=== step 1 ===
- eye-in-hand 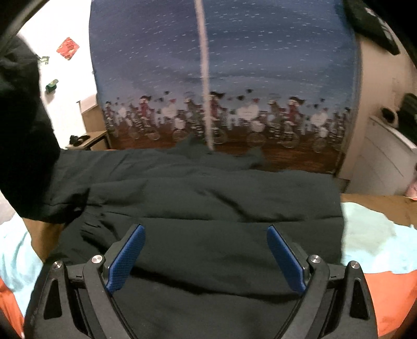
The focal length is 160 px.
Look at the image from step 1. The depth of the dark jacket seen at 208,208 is 0.22 meters.
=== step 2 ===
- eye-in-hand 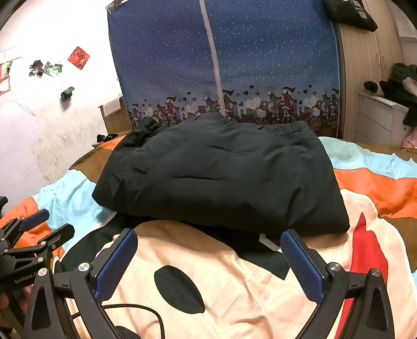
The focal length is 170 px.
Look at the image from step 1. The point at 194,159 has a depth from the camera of 0.36 meters.
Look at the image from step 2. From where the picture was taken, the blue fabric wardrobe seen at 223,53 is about 0.84 meters away.
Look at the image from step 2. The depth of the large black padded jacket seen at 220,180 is 0.26 meters.
